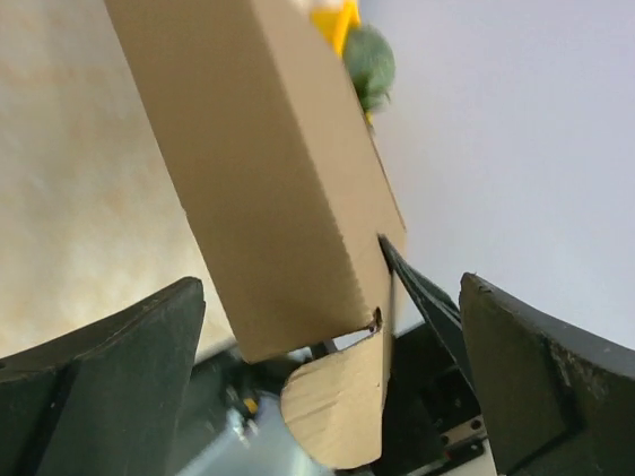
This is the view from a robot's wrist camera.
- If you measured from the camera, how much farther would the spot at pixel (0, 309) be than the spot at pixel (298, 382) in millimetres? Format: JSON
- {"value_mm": 112}
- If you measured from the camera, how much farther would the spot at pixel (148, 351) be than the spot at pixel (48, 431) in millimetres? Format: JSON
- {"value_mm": 36}
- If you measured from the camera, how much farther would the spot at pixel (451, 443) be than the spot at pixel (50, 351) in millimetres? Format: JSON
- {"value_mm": 162}
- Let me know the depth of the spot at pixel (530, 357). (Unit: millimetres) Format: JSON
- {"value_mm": 93}
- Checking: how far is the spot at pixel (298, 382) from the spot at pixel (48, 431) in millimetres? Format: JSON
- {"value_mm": 100}
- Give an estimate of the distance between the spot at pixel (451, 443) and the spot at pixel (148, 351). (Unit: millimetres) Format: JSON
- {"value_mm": 204}
